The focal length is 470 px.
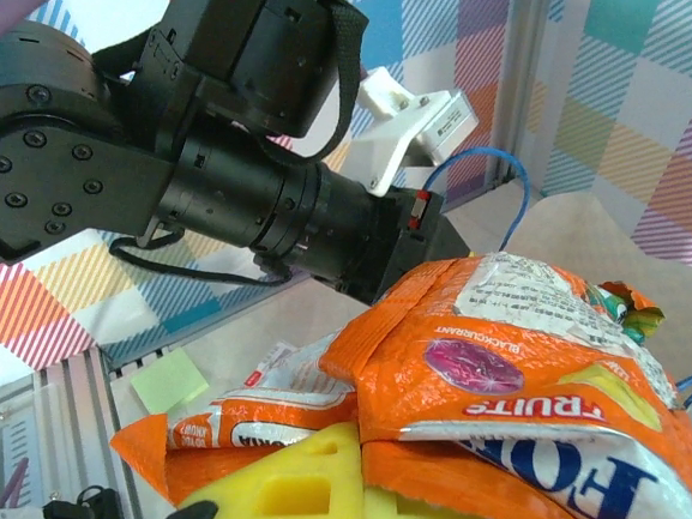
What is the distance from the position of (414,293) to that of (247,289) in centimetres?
67.3

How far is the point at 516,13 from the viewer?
2.177ft

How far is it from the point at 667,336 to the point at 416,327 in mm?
337

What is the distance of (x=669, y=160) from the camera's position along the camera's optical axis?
0.581 meters

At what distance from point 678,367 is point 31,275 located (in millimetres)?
657

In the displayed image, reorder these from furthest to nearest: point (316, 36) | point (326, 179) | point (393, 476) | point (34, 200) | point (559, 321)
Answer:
point (326, 179), point (316, 36), point (34, 200), point (559, 321), point (393, 476)

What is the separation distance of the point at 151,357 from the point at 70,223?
0.546 metres

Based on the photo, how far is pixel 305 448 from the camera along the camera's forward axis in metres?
0.078

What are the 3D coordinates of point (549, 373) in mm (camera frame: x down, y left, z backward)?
(19, -33, -75)

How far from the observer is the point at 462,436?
0.215ft

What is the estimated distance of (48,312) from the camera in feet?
1.978

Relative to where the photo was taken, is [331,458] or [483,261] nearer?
[331,458]

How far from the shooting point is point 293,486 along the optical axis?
0.228 ft

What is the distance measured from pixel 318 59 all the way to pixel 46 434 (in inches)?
24.36

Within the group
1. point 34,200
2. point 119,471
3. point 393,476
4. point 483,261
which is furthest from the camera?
point 119,471

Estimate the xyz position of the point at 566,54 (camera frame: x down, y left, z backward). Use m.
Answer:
(-0.287, -0.309, -0.656)

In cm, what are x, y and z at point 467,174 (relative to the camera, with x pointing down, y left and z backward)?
(-15.2, -21.7, -84.1)

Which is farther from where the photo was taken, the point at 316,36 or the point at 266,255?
the point at 266,255

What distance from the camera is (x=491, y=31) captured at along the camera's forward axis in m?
0.668

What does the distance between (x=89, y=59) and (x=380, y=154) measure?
14.2 cm

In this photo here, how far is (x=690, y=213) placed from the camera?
23.03 inches

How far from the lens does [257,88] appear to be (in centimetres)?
18.9
